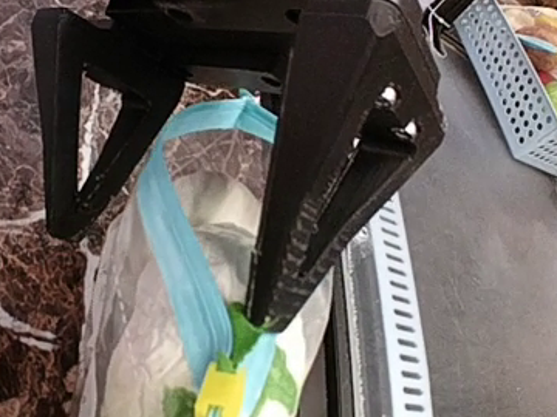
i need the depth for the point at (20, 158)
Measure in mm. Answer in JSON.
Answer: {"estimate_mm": 248}
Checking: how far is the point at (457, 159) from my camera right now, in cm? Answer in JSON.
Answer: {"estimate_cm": 53}
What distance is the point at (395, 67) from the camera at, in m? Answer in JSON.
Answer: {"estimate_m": 0.11}
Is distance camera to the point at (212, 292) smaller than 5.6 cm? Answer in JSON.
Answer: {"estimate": false}
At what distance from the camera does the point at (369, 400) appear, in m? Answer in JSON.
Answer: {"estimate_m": 0.29}
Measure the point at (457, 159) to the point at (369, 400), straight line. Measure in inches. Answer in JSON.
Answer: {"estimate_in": 12}
